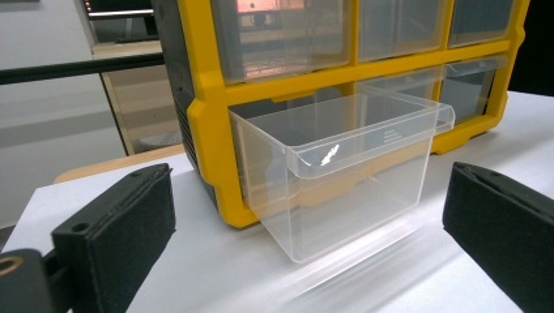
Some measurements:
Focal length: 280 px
Prompt: Please give distance of the surface at (x=344, y=65) from the surface at (x=110, y=28). I need it in cm. Just the number.
Response: 161.6

Prompt: What's the camera depth reading for the surface at (x=140, y=95), in cm? Just the number.
Response: 125.3

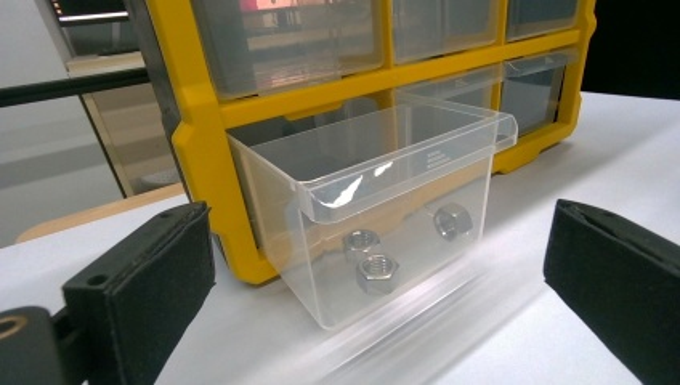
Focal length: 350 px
Prompt: Please give distance of the surface at (x=257, y=222) from the surface at (x=637, y=138). I need it in cm. Just the number.
Response: 42.7

Prompt: What's the camera depth reading for the surface at (x=119, y=66), in cm? Just the number.
Response: 115.8

